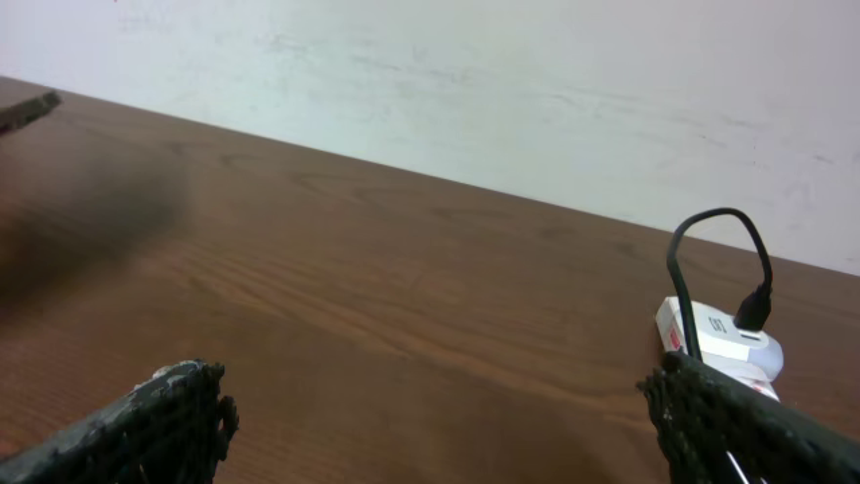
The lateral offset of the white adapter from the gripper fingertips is 224mm to the right.
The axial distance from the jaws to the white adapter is 177mm.
